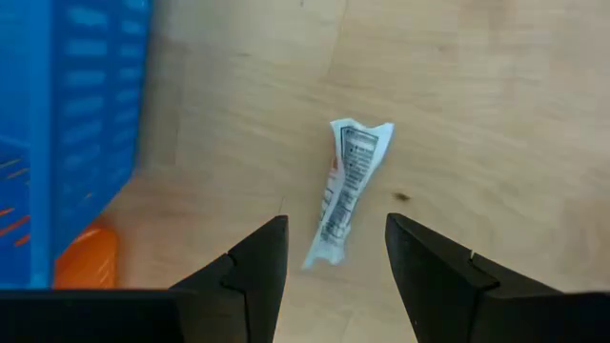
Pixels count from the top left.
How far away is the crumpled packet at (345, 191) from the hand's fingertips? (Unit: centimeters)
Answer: About 1.5 cm.
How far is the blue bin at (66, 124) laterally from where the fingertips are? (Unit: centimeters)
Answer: Left: 6.7 cm.
